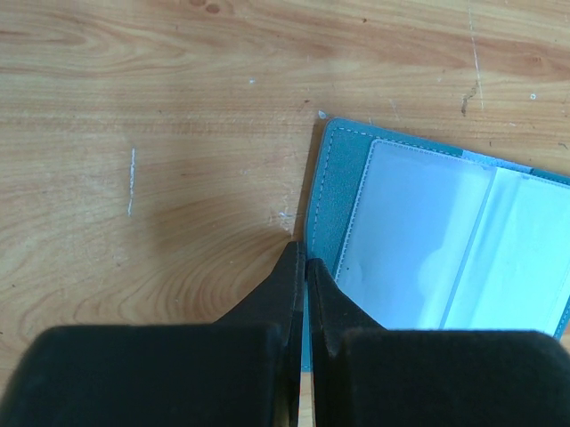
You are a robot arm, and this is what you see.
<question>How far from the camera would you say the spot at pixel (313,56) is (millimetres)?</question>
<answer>138 mm</answer>
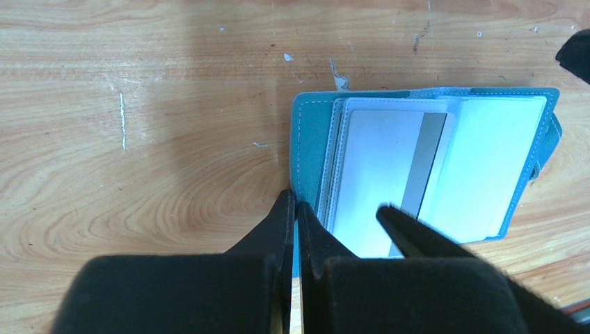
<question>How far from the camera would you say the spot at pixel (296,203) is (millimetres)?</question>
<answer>146 mm</answer>
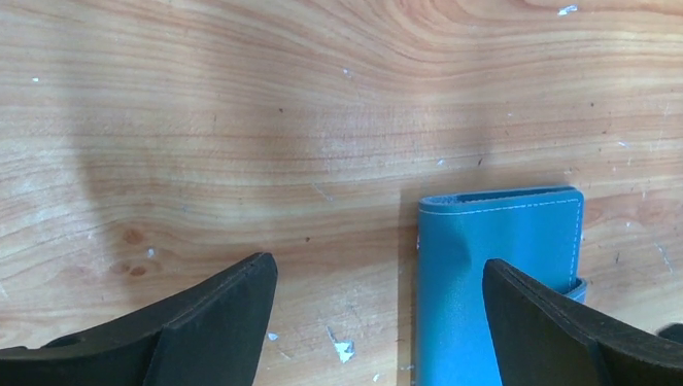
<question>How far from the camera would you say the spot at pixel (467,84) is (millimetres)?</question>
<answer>165 mm</answer>
